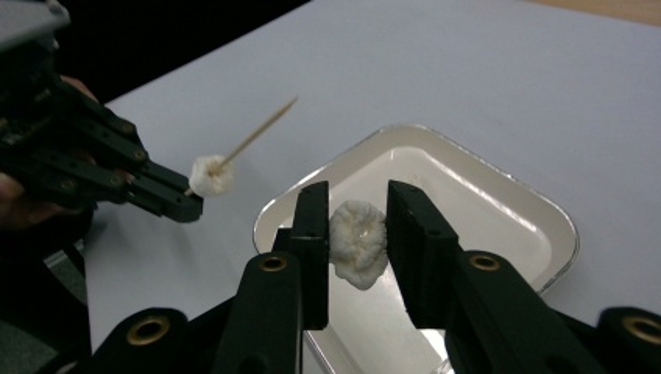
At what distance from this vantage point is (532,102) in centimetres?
27.1

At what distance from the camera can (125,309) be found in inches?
9.26

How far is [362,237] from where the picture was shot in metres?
0.09

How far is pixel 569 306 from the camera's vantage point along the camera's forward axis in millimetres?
171

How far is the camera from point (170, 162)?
339 millimetres

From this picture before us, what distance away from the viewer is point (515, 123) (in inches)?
10.26

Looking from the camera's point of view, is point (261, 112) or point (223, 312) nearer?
point (223, 312)

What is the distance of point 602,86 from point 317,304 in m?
0.30

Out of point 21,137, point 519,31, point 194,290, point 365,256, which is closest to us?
point 365,256

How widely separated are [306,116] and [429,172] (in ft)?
0.47

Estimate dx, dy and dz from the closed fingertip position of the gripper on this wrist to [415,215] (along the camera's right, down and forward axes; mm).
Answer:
(11, 0, -32)

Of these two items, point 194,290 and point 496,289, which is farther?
point 194,290

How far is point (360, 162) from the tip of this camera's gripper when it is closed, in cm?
15.4

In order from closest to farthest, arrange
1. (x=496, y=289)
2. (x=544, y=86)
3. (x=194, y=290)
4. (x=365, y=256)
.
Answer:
1. (x=496, y=289)
2. (x=365, y=256)
3. (x=194, y=290)
4. (x=544, y=86)

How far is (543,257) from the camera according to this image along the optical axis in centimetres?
18.6

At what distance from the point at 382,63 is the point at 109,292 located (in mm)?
327

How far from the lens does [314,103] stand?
346 millimetres

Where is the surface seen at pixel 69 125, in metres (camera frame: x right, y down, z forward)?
(-0.163, -0.038, 0.210)

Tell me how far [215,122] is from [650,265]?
367mm

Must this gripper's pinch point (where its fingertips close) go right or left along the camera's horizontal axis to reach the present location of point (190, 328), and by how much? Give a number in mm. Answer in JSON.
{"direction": "left", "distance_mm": 33}

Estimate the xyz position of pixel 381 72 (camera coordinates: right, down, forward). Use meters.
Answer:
(0.054, -0.119, 0.354)

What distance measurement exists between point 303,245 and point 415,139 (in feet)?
0.68

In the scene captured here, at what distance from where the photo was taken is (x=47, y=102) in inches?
7.93

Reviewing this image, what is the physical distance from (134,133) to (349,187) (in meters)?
0.15

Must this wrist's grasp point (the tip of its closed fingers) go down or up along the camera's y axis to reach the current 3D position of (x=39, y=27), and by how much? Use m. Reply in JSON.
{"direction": "up", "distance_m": 0.086}

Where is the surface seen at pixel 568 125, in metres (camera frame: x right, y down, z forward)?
(0.175, -0.045, 0.246)

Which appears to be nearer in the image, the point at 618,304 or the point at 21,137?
the point at 618,304
